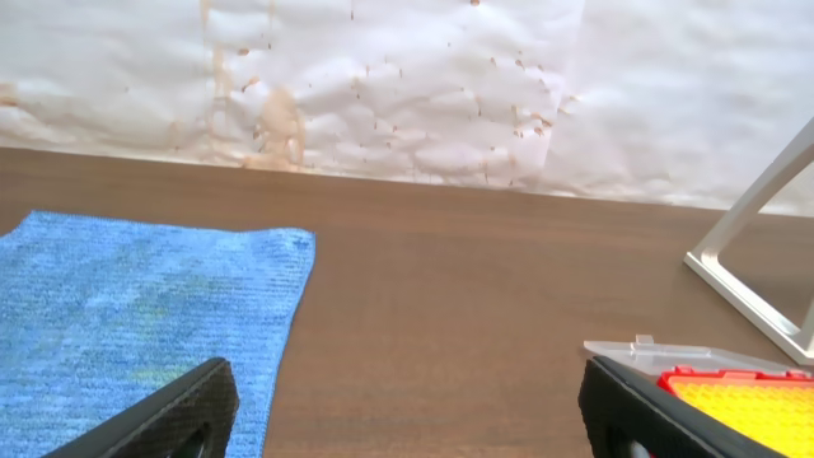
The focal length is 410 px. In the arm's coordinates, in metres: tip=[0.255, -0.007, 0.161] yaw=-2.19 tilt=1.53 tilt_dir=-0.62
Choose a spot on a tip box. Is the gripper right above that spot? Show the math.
Tip box: at (730, 395)
Spot straight below the gripper: below the picture
Gap right in the picture: about 0.225 m
Gap up in the picture: about 0.129 m
Picture right, in the arm's axes = (cos(yaw), sin(yaw)) = (cos(-2.19), sin(-2.19)) = (-0.580, -0.814)
Picture up, in the arm's axes = (-sin(yaw), cos(yaw)) = (0.814, -0.580)
Move = gap right * picture right + gap up * picture up = 0.225 * (-0.580, -0.814) + 0.129 * (0.814, -0.580) = (-0.025, -0.258) m
New position = tip + move = (0.255, -0.007) + (-0.025, -0.258) = (0.230, -0.265) m
Length of the move = sqrt((-0.025)^2 + (-0.258)^2) = 0.259 m
Lined up (within 0.02 m)? 0.259 >= 0.02, so no
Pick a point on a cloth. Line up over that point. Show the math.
Cloth: at (127, 305)
Spot straight below the gripper: below the picture
Gap right in the picture: about -0.212 m
Gap up in the picture: about 0.179 m
Picture right, in the arm's axes = (cos(yaw), sin(yaw)) = (cos(-2.19), sin(-2.19)) = (-0.580, -0.814)
Picture up, in the arm's axes = (-sin(yaw), cos(yaw)) = (0.814, -0.580)
Move = gap right * picture right + gap up * picture up = -0.212 * (-0.580, -0.814) + 0.179 * (0.814, -0.580) = (0.269, 0.069) m
New position = tip + move = (0.255, -0.007) + (0.269, 0.069) = (0.524, 0.062) m
Length of the move = sqrt(0.269^2 + 0.069^2) = 0.278 m
Lined up already (within 0.02 m)? 0.278 >= 0.02, so no
